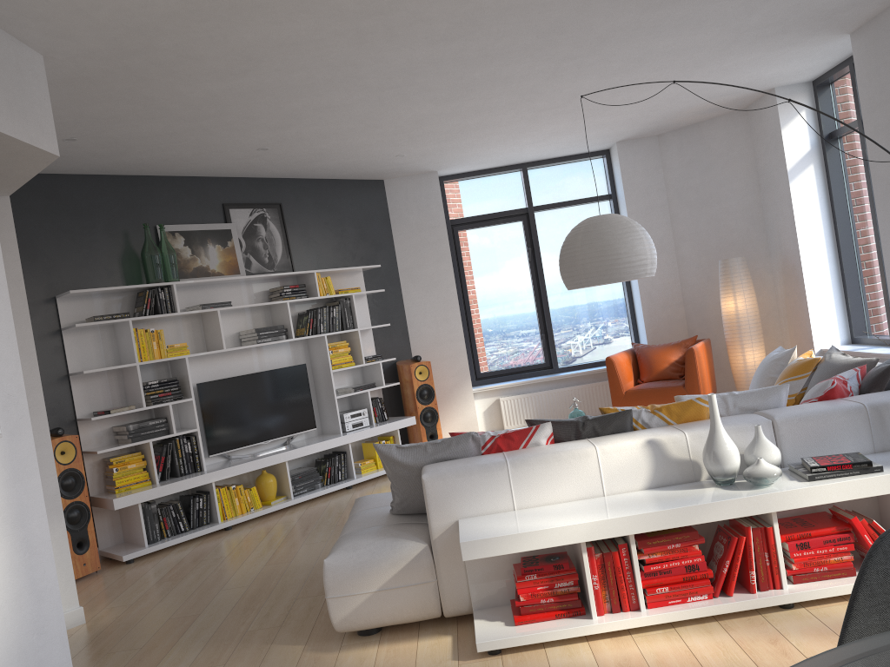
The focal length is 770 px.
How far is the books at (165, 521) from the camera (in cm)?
600.5
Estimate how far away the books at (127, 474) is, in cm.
595.4
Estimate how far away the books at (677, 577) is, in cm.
332.9
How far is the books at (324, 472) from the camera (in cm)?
710.5
